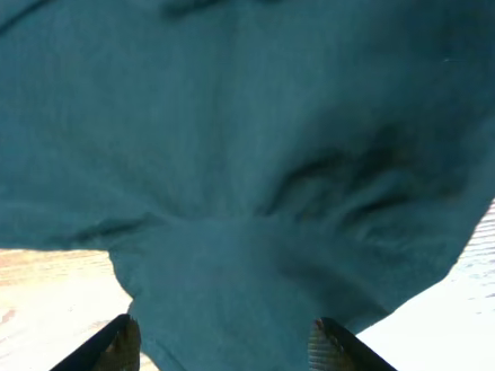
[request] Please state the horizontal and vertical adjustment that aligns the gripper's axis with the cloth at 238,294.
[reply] Right by 0.009 m, then down by 0.075 m
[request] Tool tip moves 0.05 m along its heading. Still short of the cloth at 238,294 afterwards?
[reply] Yes
